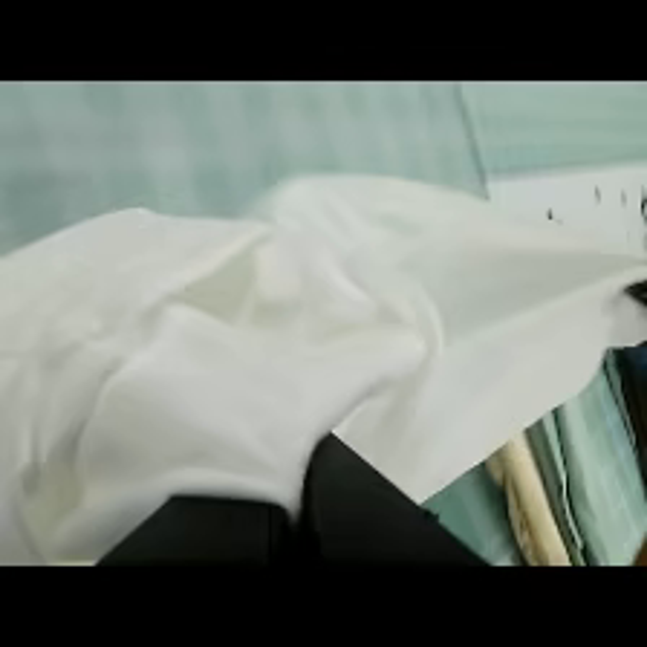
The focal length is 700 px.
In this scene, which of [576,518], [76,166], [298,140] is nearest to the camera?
[76,166]

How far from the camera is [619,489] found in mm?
902

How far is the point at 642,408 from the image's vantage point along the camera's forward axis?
97.0cm

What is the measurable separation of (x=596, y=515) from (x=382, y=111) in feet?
1.777

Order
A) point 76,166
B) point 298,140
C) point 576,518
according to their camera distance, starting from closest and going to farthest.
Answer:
point 76,166
point 298,140
point 576,518

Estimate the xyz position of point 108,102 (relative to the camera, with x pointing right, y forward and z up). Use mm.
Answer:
(-130, 468, 157)

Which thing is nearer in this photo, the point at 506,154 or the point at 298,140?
the point at 298,140

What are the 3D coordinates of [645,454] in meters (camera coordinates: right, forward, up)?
(0.481, 0.970, -0.168)

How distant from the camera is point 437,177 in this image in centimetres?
75.3

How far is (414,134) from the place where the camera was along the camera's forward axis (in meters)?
0.743

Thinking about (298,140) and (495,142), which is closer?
(298,140)

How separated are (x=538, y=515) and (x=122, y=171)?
547mm

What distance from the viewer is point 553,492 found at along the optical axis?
0.781 metres

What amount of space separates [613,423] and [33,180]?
811 mm

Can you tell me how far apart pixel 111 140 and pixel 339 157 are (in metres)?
0.241

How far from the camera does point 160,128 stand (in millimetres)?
499

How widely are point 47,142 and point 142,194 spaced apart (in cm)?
7.2

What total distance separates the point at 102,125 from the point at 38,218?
3.28 inches

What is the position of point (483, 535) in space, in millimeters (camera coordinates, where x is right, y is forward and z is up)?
(185, 705, -205)

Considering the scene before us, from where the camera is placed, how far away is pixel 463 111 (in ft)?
2.730

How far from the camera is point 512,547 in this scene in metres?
0.729

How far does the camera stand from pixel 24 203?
417mm
